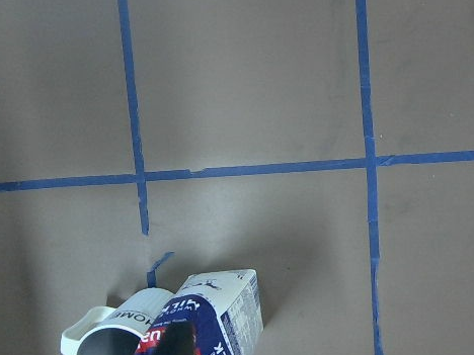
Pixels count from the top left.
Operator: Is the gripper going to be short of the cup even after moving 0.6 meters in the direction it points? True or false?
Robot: False.
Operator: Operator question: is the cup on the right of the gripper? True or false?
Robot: False.
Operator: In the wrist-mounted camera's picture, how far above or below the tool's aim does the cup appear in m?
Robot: down: 0.160
